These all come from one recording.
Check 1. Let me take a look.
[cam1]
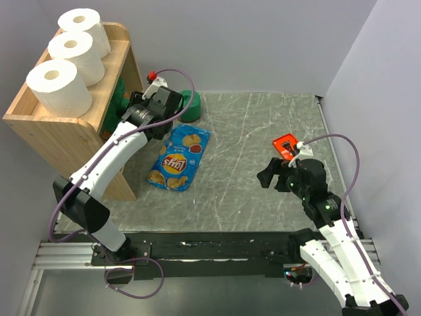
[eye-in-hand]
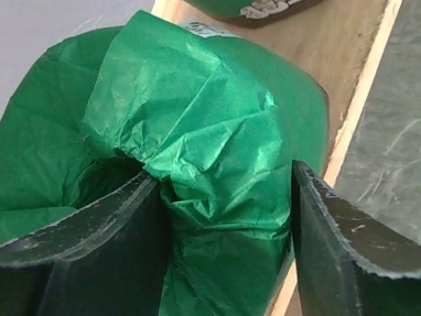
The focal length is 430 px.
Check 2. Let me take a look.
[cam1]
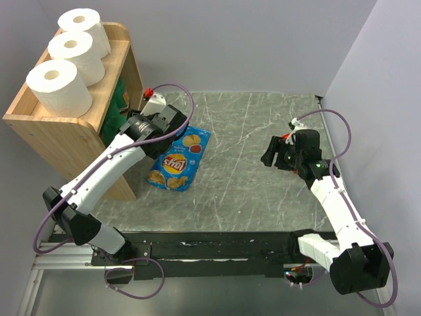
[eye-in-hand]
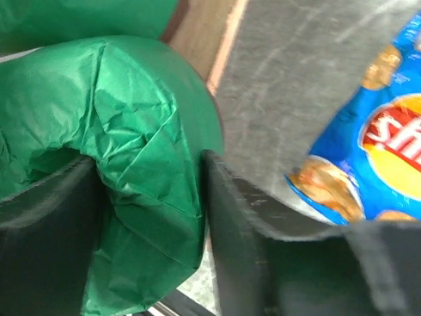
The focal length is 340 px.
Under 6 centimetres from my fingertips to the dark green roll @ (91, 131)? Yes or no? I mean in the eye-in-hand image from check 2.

Yes

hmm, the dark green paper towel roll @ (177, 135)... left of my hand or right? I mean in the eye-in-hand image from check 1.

Left

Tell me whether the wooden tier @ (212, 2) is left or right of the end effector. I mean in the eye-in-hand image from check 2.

Right

